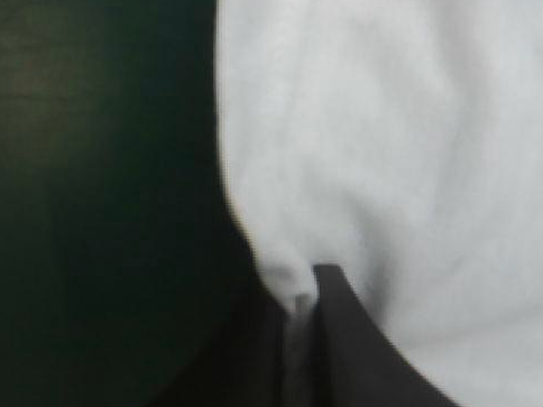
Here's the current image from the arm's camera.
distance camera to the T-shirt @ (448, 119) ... 4.2 inches
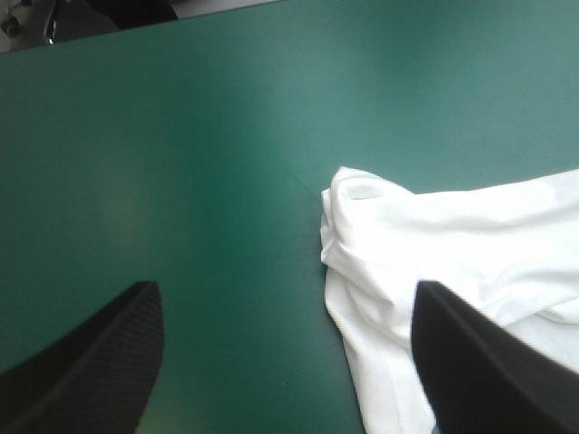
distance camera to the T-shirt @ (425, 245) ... 16.3 inches
